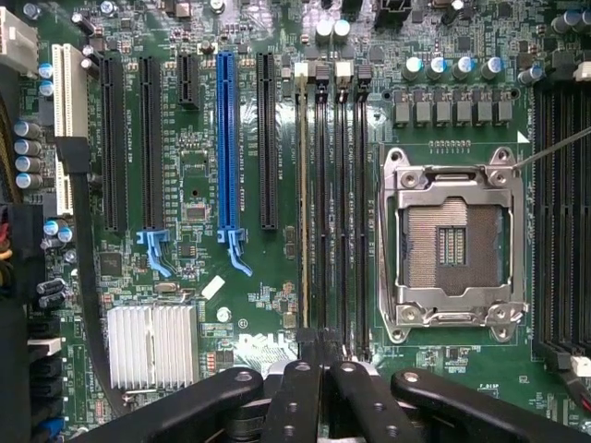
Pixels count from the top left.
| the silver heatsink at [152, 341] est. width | 4.6 cm. |
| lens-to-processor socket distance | 19.0 cm. |
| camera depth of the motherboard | 19.3 cm. |
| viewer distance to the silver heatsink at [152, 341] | 19.1 cm. |
